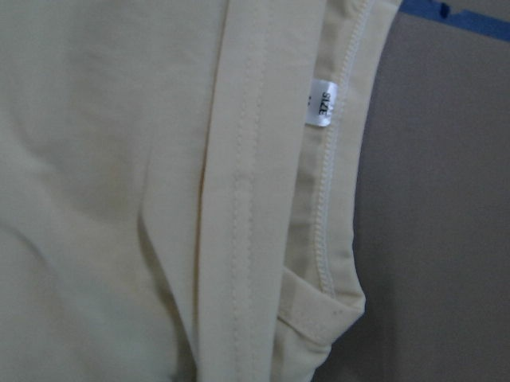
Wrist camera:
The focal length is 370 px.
the neck tag width across (centimetres): 1
the neck tag depth estimate (centimetres): 16
real length of the neck tag (centimetres): 2
